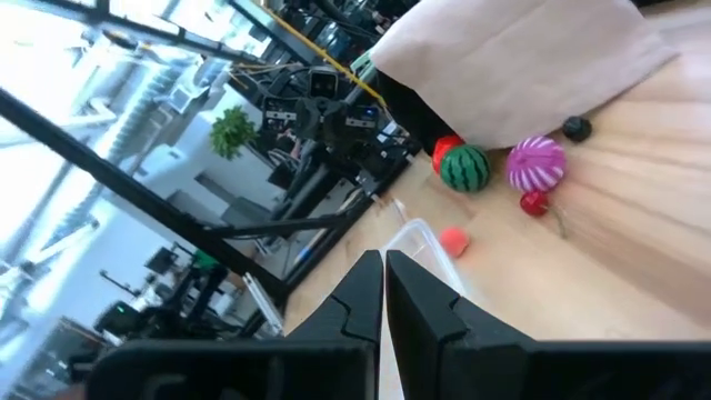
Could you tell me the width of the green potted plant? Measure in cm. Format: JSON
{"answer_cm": 14.3}

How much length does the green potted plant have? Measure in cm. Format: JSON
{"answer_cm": 20.7}

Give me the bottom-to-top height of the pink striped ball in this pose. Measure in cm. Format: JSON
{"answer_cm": 4.2}

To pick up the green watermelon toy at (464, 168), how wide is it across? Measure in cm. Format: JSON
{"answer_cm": 5.6}

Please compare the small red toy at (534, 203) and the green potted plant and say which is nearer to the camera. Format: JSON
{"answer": "small red toy"}

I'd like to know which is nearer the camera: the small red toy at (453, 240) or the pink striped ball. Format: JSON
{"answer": "pink striped ball"}

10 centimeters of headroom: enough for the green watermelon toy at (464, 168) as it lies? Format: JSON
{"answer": true}

